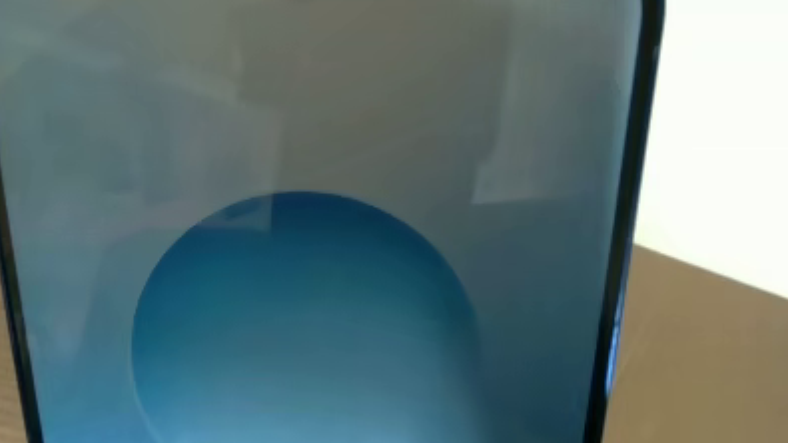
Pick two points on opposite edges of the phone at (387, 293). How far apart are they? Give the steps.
Physical size ≈ 7.4 cm
Endpoints: (4, 293), (621, 293)
Size in pixels = 621 - 4 = 617 px
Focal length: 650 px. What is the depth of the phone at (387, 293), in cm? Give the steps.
Depth = focal length · physical size / size in pixels = 650 · 7.4 / 617 = 7.8 cm
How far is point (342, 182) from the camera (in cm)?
7.3
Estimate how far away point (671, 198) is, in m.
0.714
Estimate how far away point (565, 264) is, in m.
0.075
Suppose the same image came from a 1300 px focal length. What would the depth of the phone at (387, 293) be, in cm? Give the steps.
Depth = focal length · physical size / size in pixels = 1300 · 7.4 / 617 = 15.6 cm
